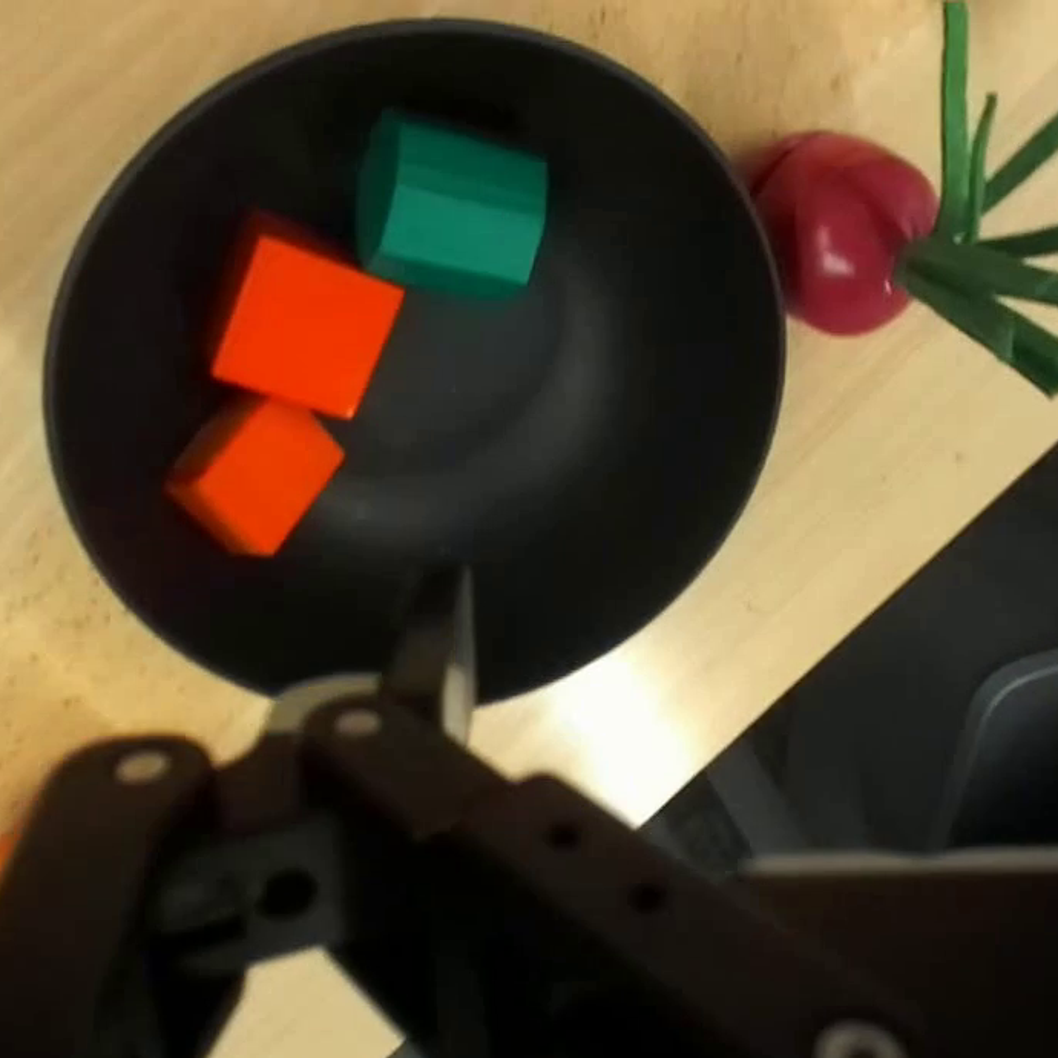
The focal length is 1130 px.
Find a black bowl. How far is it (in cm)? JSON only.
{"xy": [618, 368], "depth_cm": 31.9}
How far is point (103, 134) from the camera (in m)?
0.267
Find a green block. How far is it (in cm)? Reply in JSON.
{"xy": [450, 207], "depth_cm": 26.1}
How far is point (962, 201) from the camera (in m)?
0.276
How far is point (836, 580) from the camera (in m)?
0.420
